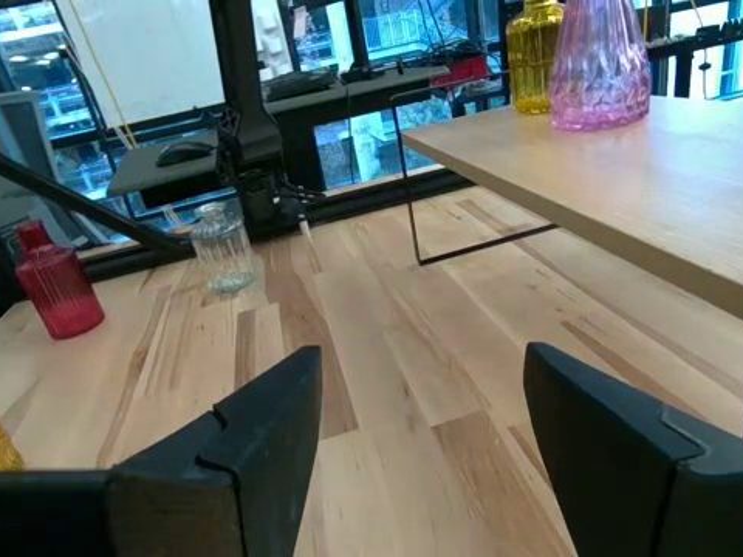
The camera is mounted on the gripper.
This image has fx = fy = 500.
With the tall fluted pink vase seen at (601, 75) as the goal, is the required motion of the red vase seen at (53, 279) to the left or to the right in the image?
right
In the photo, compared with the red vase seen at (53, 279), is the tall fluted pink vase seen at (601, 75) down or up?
up
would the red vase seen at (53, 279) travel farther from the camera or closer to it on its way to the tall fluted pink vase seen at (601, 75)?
closer
